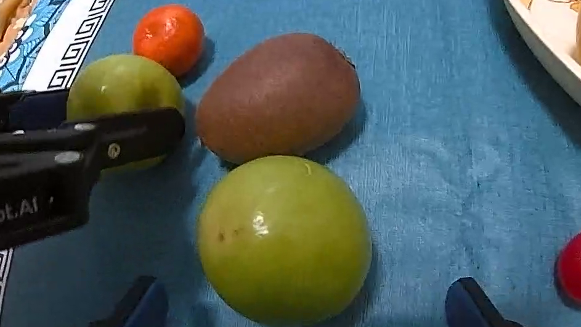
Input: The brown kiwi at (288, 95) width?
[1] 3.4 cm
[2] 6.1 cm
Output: 2
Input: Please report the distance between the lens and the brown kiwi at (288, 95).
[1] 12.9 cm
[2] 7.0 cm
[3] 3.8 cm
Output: 1
